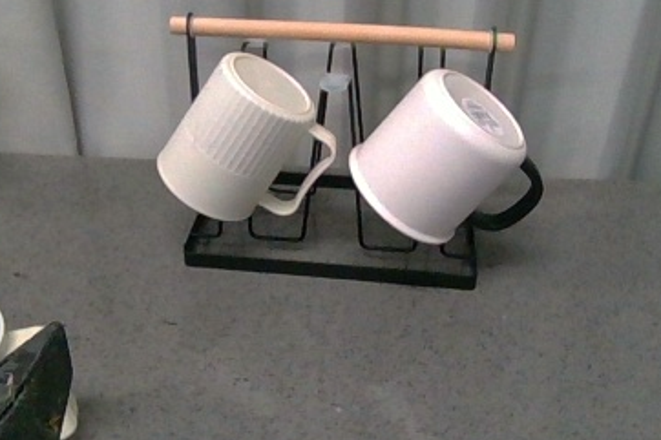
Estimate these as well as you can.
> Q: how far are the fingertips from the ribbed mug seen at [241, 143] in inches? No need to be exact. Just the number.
16
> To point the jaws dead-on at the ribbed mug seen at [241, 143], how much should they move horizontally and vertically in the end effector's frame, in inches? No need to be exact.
2 left; 6 down
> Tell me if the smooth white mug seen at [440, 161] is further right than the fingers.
Yes.
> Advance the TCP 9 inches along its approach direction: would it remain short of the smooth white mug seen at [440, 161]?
Yes.
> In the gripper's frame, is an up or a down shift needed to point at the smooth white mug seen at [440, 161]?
down
